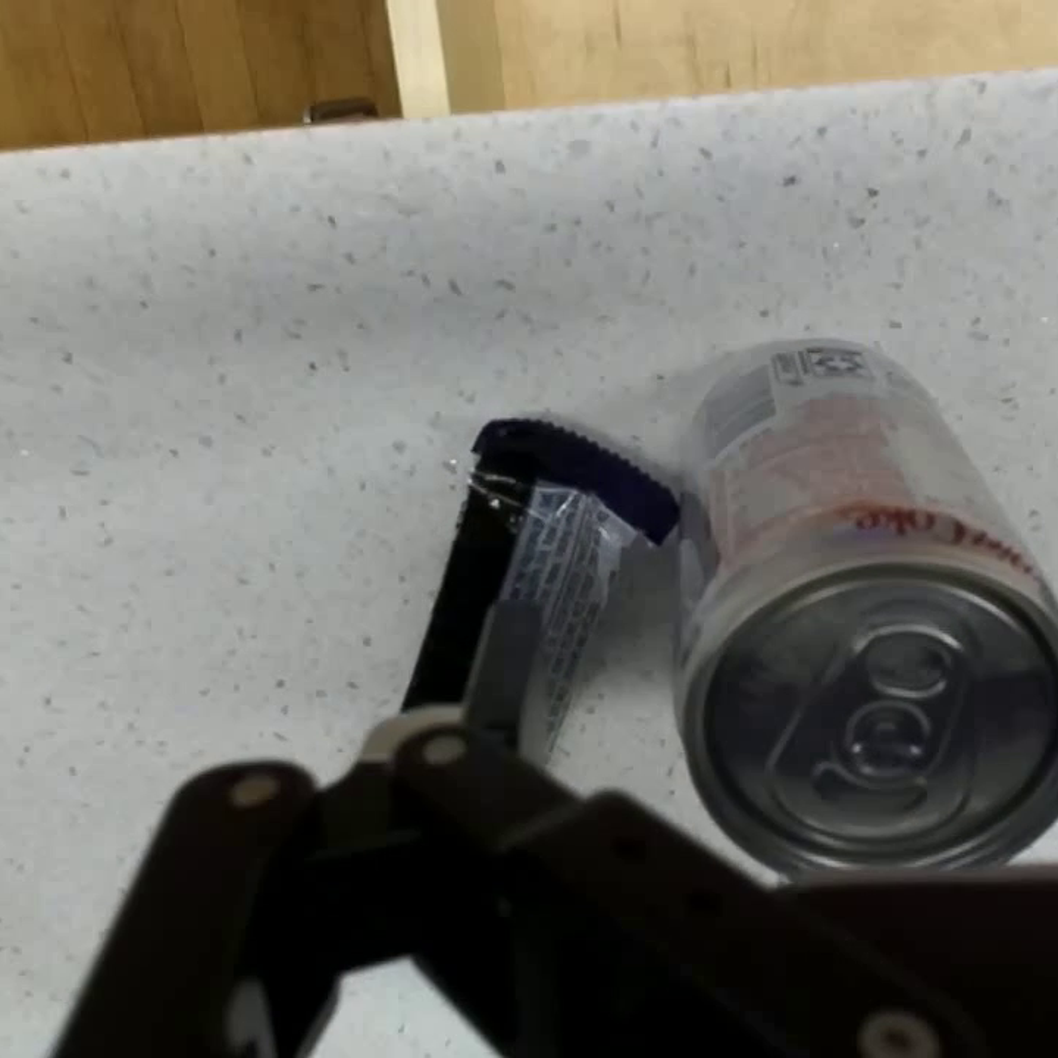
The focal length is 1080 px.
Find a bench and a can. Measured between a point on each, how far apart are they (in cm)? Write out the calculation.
Bench: pixel (124, 369), depth ≈ 23.7 cm
Can: pixel (879, 610), depth ≈ 13.9 cm
Gap across the image ≈ 15.0 cm
Depth gap = 23.7 − 13.9 = 9.8 cm
Total distance = √(gap across the image² + depth gap²) = √(15.0² + 9.8²) = 17.9 cm
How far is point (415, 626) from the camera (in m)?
0.260
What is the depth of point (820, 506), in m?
0.149
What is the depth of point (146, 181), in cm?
21.9
